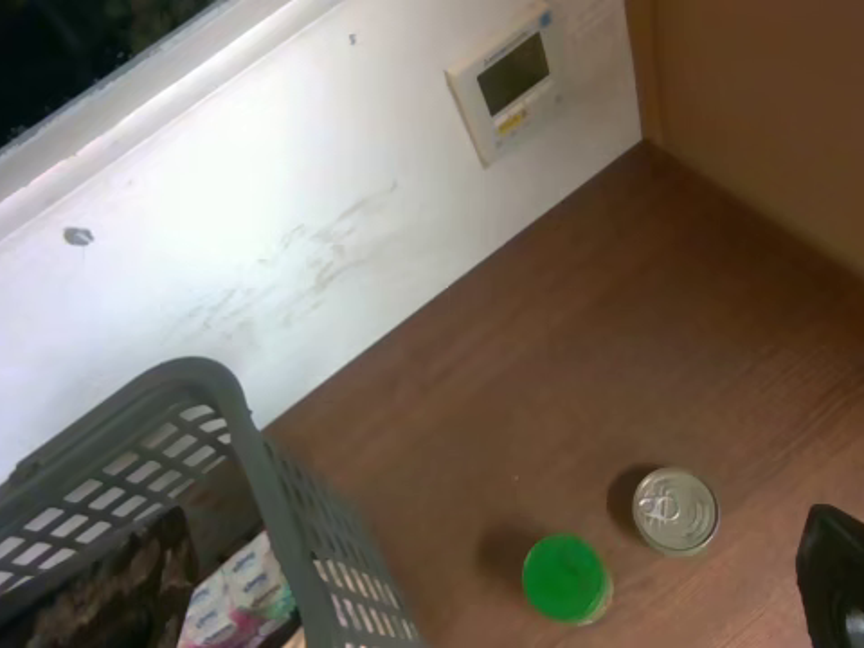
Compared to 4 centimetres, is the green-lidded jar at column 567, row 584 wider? Yes.
